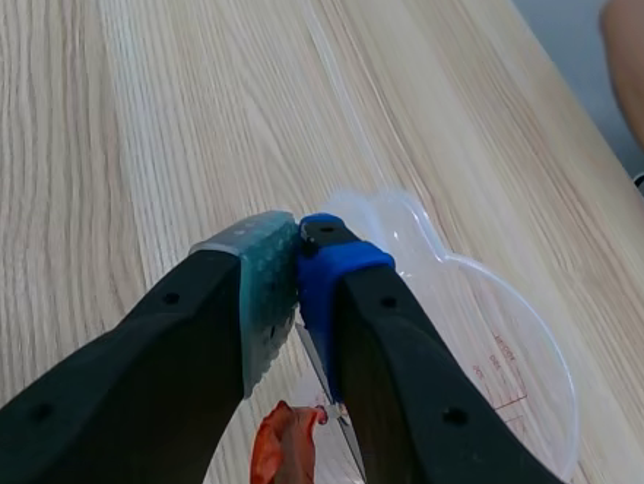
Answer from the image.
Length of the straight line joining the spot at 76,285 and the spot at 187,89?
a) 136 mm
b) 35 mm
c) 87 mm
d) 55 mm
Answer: a
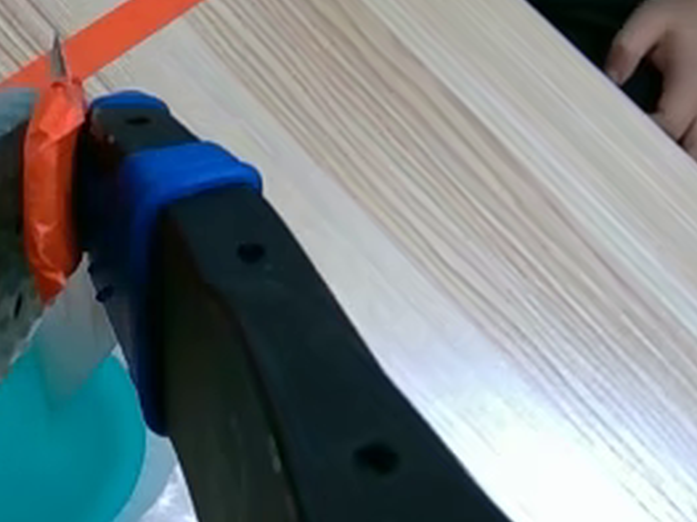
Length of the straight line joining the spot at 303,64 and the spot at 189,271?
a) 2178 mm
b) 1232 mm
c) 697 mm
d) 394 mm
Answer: d
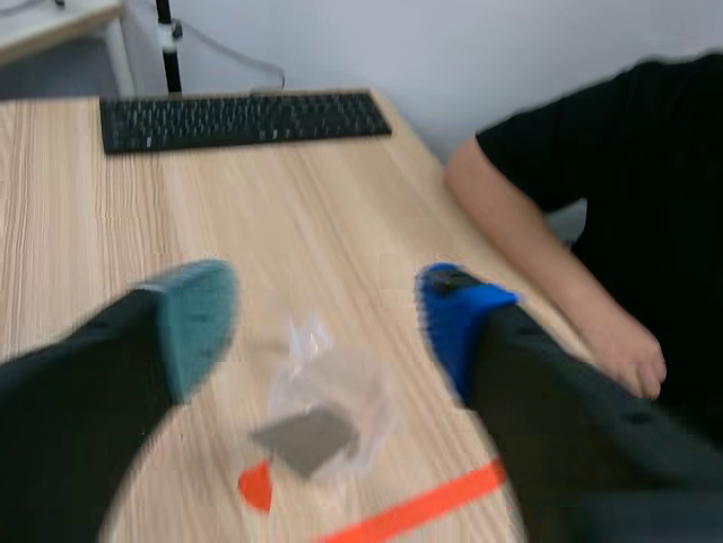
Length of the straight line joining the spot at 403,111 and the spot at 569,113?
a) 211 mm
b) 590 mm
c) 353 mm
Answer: c
